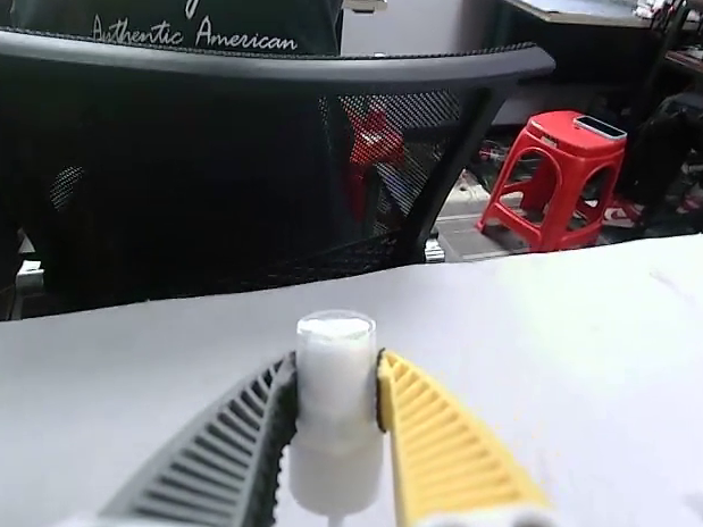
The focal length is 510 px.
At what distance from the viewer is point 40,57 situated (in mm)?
347

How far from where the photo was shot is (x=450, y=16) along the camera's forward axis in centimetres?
183.5

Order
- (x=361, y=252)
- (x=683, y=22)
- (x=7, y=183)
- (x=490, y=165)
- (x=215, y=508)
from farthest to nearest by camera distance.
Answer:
(x=490, y=165) > (x=683, y=22) > (x=361, y=252) > (x=7, y=183) > (x=215, y=508)

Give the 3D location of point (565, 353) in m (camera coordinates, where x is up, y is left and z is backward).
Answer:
(-0.071, -0.169, -0.406)

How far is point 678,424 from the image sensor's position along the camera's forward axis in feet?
1.190

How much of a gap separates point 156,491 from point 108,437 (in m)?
0.264

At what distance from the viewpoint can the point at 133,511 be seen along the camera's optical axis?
76 millimetres

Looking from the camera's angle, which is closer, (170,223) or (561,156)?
(170,223)

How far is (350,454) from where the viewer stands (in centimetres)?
12.8

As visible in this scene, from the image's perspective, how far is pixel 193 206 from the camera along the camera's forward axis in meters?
0.508

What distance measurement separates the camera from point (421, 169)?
52.5 cm

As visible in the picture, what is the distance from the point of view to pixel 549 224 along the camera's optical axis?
5.403 feet

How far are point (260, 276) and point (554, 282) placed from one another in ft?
0.985

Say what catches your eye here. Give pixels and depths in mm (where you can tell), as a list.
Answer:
- red stool (566, 176): 1544 mm
- black mesh chair (212, 164)

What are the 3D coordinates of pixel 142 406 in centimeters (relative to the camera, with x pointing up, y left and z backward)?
(-9.1, 13.3, -32.7)

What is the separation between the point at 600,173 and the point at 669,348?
1.331 m

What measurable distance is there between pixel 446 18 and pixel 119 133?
1.687 meters
